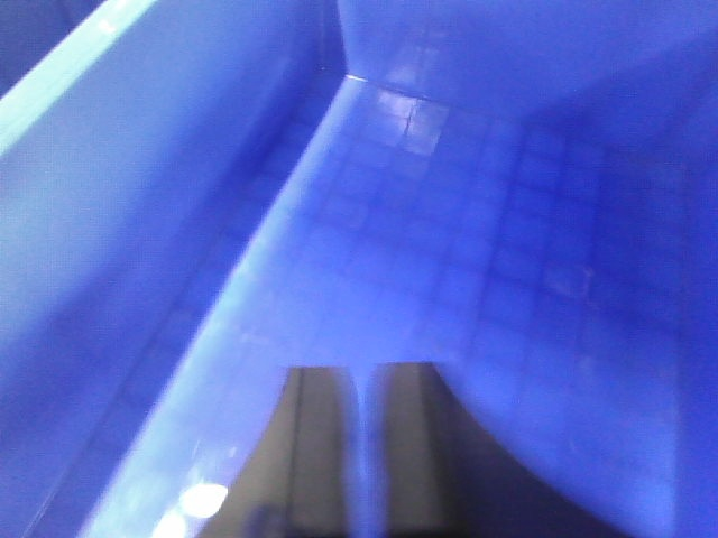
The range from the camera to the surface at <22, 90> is 21 cm.
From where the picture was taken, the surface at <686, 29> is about 37 cm away.
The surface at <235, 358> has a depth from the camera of 34 cm.
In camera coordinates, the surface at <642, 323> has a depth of 37 cm.
